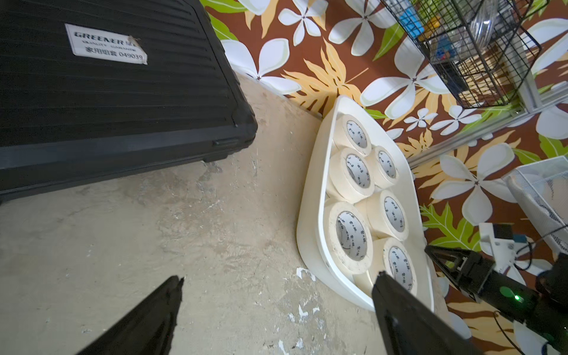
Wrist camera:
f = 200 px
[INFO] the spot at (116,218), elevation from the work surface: 0 inches.
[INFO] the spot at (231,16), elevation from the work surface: 3 inches.
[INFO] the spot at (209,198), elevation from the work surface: 0 inches.
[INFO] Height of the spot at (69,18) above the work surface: 3 inches.
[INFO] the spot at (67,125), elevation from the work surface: 3 inches.
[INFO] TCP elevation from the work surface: 8 inches.
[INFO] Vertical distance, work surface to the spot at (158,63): 3 inches.
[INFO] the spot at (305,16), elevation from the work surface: 6 inches.
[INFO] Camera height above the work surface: 12 inches.
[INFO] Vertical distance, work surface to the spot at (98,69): 3 inches.
